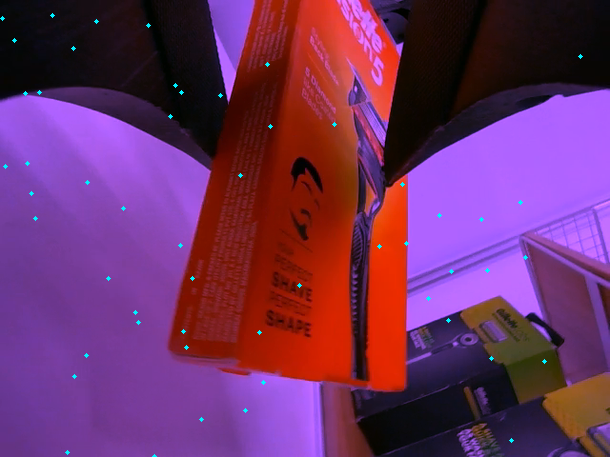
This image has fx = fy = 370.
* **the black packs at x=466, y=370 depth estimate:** 30.7 cm
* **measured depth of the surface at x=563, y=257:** 30.7 cm
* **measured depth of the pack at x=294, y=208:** 9.7 cm
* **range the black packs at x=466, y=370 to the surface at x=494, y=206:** 62.2 cm
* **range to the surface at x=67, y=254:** 11.7 cm
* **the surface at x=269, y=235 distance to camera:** 8.7 cm
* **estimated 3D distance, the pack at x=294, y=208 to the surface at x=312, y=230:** 0.9 cm
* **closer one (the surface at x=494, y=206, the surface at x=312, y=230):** the surface at x=312, y=230
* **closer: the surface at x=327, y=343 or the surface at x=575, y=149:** the surface at x=327, y=343
